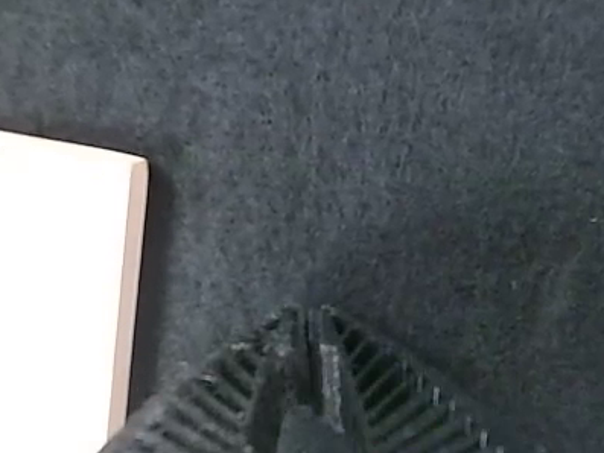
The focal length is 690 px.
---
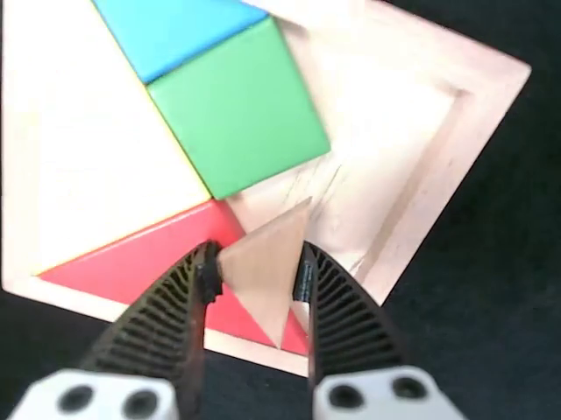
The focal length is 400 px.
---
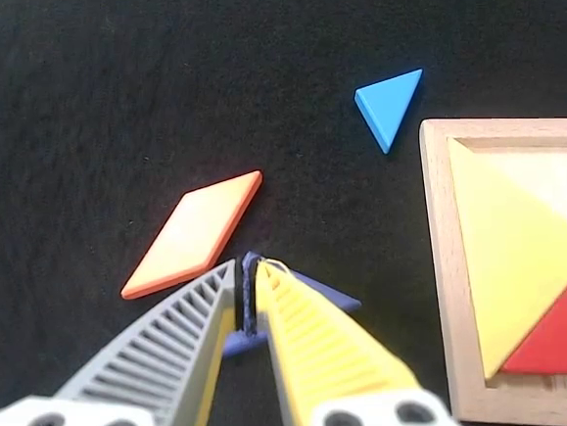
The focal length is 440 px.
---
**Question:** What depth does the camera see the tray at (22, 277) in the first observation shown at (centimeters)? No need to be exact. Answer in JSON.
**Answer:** {"estimate_cm": 13}

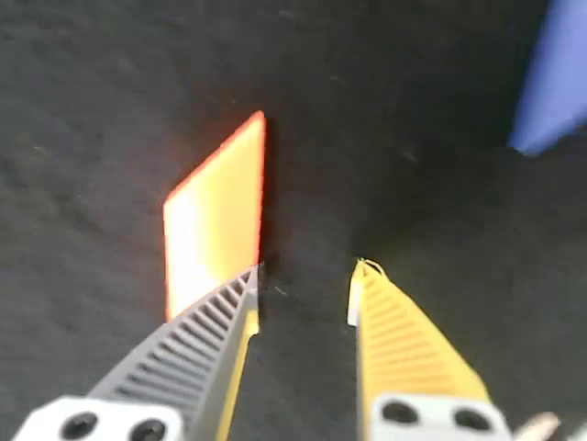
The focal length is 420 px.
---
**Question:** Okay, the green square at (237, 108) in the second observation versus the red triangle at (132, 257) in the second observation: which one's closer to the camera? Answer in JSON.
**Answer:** {"estimate": "green square"}

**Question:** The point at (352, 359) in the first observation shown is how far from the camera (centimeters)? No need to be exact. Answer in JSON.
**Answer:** {"estimate_cm": 11}

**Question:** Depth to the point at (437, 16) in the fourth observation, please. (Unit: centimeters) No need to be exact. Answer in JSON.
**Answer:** {"estimate_cm": 11}

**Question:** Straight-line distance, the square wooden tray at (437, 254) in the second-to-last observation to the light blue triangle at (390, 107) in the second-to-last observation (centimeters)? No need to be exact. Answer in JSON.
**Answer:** {"estimate_cm": 7}

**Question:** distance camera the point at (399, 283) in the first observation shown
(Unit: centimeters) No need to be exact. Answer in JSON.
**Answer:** {"estimate_cm": 12}

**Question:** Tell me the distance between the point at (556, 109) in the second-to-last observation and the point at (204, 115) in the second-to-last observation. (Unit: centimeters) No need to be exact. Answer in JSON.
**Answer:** {"estimate_cm": 16}

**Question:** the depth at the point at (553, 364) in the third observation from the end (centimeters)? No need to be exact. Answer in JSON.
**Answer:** {"estimate_cm": 15}

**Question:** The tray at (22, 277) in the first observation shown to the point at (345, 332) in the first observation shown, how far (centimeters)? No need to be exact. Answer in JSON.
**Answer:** {"estimate_cm": 6}

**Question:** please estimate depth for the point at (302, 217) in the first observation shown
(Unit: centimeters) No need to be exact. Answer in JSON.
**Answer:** {"estimate_cm": 12}

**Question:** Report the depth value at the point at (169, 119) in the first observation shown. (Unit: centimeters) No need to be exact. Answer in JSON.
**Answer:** {"estimate_cm": 12}

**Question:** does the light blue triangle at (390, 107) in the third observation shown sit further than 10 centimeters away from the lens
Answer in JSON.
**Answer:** {"estimate": true}

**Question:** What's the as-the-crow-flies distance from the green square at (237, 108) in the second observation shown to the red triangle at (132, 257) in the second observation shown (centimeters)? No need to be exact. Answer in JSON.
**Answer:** {"estimate_cm": 6}

